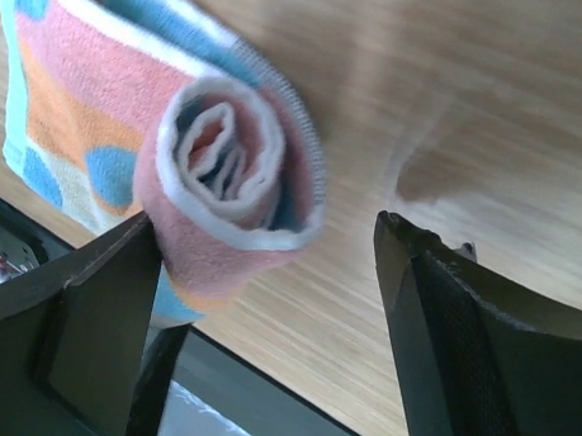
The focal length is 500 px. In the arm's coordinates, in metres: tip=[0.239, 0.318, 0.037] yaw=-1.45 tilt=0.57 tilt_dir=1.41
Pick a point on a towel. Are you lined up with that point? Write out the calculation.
Towel: at (141, 107)
Going straight down, the gripper lands at: (267, 217)
Gap right in the picture: about -0.052 m
Gap up in the picture: about 0.017 m
Picture right, in the arm's axes = (cos(yaw), sin(yaw)) = (cos(-1.45), sin(-1.45)) = (0.121, -0.993)
Picture up, in the arm's axes = (-sin(yaw), cos(yaw)) = (0.993, 0.121)
Move = gap right * picture right + gap up * picture up = -0.052 * (0.121, -0.993) + 0.017 * (0.993, 0.121) = (0.011, 0.054) m
New position = tip + move = (0.239, 0.318) + (0.011, 0.054) = (0.250, 0.372) m
Distance to move = sqrt(0.011^2 + 0.054^2) = 0.055 m
Lined up (within 0.02 m)? 0.055 >= 0.02, so no
